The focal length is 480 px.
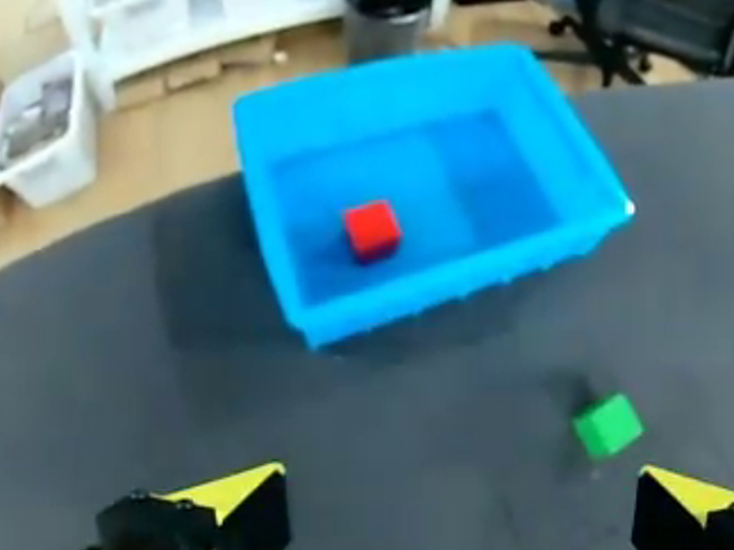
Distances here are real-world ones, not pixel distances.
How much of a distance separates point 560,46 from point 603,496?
5.610 feet

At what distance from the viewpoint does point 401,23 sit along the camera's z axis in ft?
3.802

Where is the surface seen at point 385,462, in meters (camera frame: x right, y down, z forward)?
(0.008, 0.115, 0.279)

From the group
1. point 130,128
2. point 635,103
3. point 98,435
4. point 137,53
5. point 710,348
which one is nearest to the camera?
point 98,435

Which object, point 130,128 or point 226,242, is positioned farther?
point 130,128

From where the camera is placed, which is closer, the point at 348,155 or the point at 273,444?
the point at 273,444

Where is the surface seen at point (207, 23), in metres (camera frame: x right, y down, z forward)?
(-0.502, -0.734, 1.234)

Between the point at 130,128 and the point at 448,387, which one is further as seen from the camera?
the point at 130,128

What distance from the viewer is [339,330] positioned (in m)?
0.291

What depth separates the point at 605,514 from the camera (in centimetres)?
26.4

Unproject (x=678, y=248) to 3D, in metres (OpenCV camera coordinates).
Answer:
(0.266, -0.026, 0.351)

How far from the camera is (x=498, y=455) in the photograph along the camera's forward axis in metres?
0.282

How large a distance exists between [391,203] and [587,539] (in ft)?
0.905

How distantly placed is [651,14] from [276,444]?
1270 millimetres

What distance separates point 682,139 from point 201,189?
0.463 m

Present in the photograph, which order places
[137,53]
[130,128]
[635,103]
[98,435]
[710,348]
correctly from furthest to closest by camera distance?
[130,128] > [137,53] > [635,103] > [710,348] > [98,435]

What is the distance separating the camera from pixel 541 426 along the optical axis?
0.951ft

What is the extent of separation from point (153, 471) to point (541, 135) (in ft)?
1.196

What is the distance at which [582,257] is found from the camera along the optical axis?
0.342m

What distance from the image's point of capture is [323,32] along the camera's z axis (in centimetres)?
147.1

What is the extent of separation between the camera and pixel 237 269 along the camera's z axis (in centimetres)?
33.0

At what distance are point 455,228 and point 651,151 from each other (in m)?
0.230

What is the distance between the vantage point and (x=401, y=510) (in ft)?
0.877
